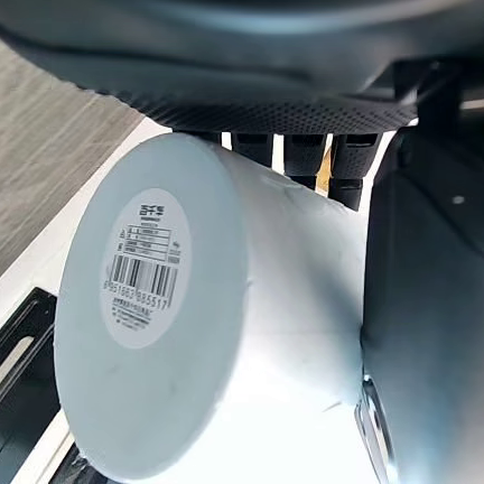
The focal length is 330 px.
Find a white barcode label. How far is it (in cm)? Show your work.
Position in the image: (148, 254)
Opposite edges: (140, 347), (152, 190)
Size in pixels = √((152 - 140)² + (347 - 190)²) = 157 px
Physical size ≈ 3.3 cm
Depth = focal length · physical size / size in pixels = 330 · 3.3 / 157 = 6.9 cm
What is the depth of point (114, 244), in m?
0.08
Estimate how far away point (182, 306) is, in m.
0.06
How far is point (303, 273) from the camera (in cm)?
6.2
